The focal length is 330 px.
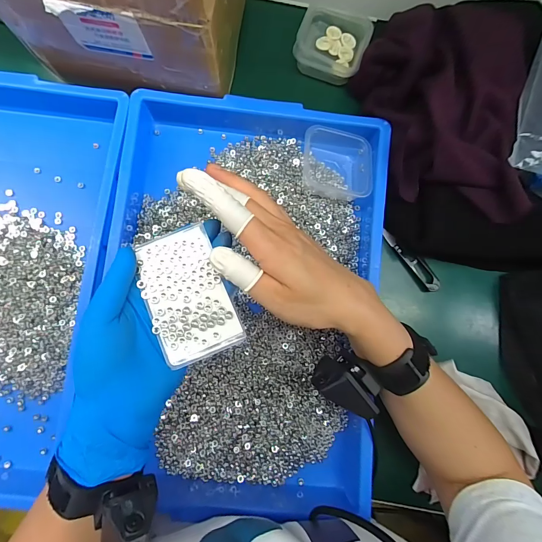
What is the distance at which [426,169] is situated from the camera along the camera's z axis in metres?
0.348

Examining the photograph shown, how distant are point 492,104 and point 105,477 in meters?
0.474

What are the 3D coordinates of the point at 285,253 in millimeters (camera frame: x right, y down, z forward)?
(10, -12, 217)

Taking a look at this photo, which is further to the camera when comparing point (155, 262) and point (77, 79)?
point (77, 79)

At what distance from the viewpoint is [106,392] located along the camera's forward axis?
213mm

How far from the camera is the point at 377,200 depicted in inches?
14.10

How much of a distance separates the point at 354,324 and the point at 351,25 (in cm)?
38.8

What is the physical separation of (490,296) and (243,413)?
32.4cm

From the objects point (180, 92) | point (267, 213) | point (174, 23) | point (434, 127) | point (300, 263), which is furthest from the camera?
point (180, 92)

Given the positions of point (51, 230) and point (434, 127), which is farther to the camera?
point (51, 230)

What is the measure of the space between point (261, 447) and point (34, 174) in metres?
0.404

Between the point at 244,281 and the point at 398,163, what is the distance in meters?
0.237

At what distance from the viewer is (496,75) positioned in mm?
329

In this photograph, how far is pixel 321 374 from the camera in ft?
0.897

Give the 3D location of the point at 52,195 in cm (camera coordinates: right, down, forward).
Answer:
(-25.4, -8.7, 38.1)

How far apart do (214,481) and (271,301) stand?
0.803 ft

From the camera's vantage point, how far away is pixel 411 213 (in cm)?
37.4

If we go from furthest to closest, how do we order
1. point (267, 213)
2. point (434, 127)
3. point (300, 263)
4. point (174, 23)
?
point (434, 127), point (174, 23), point (267, 213), point (300, 263)

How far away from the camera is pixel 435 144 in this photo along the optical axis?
32.9cm

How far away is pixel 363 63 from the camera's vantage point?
15.24 inches

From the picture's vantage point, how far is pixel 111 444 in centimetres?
22.1

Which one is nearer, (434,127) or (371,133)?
(434,127)

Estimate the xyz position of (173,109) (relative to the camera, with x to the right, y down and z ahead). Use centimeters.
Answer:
(-11.8, -19.6, 39.8)
